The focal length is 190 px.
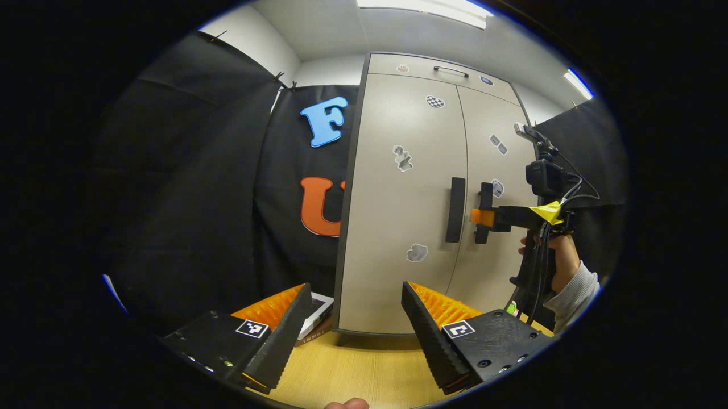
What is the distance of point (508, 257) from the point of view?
13.95 inches

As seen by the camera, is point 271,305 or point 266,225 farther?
point 266,225

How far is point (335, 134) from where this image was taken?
95.3 centimetres

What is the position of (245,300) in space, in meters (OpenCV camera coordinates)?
(-0.728, 0.666, 0.817)

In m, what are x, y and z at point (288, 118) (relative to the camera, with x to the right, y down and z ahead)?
(-0.457, -0.620, 0.934)

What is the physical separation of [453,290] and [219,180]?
1007 mm

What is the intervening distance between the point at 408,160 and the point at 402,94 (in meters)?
0.21

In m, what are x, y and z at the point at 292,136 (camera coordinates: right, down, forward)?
(-0.413, -0.470, 0.943)

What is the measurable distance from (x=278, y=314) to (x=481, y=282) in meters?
0.48

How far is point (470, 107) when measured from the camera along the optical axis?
34.9 centimetres

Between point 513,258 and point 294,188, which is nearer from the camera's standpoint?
point 513,258

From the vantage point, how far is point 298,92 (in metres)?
0.93

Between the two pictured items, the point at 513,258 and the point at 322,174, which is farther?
the point at 322,174

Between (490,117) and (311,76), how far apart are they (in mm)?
1204

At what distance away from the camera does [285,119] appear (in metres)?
0.93

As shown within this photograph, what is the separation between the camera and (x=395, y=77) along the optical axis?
1.194 feet

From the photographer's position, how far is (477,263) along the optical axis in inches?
14.25

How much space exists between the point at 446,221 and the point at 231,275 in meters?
1.05

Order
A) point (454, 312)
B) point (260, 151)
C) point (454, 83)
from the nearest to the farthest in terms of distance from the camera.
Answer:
1. point (454, 312)
2. point (454, 83)
3. point (260, 151)

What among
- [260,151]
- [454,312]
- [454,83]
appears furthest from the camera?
[260,151]

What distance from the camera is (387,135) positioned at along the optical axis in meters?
0.37

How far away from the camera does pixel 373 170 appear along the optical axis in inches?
14.80

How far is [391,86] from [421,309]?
50.7 centimetres
